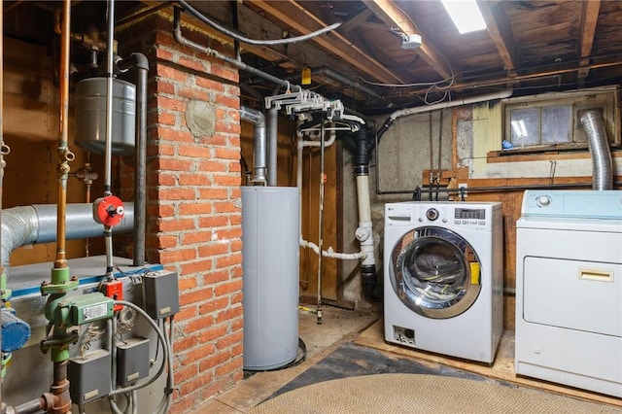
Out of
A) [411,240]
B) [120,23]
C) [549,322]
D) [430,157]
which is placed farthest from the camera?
[430,157]

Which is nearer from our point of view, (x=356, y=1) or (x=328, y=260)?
(x=356, y=1)

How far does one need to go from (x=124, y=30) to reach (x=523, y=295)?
2.72 m

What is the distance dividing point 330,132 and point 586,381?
259 centimetres

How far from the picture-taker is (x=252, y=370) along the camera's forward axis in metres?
2.36

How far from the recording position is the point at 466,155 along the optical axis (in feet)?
10.8

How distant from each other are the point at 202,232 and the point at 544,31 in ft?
7.87

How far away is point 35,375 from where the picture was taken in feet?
3.85

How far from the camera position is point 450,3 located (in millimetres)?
1791

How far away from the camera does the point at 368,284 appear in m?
3.53

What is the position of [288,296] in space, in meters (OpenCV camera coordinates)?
(-0.15, 0.58, 2.44)

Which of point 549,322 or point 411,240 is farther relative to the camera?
point 411,240

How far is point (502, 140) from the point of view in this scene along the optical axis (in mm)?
3152

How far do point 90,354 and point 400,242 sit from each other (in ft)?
6.79

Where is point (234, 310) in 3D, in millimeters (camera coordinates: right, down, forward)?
(-441, 598, 2166)

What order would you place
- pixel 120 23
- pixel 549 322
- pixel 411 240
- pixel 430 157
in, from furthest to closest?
pixel 430 157, pixel 411 240, pixel 549 322, pixel 120 23

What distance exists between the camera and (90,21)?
189cm

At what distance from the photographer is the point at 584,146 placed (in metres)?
2.85

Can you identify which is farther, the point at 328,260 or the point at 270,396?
the point at 328,260

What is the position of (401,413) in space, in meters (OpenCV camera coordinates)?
(0.47, 1.07, 1.94)

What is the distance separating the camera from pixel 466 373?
239 cm

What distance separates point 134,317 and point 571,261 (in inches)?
90.9

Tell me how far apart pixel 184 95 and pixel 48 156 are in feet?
3.12
